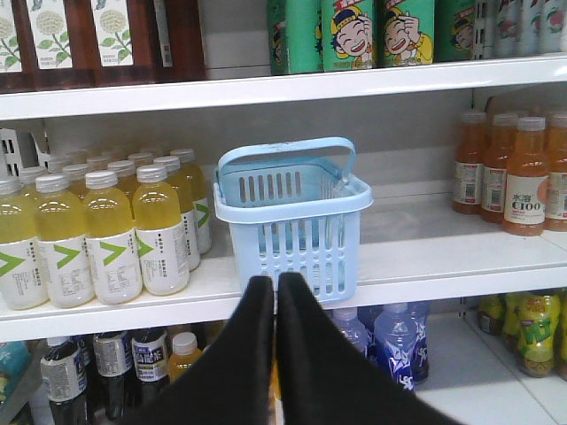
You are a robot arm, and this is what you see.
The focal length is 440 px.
How far does the hand need to go straight ahead to be even with the basket @ (290, 208)?
[A] 71.2 centimeters
[B] 141.0 centimeters
[C] 36.0 centimeters
-> C
How far must I translate sideways so my jaws align with the basket @ (290, 208)?
[A] left: 2.6 centimeters
[B] right: 2.6 centimeters
-> B
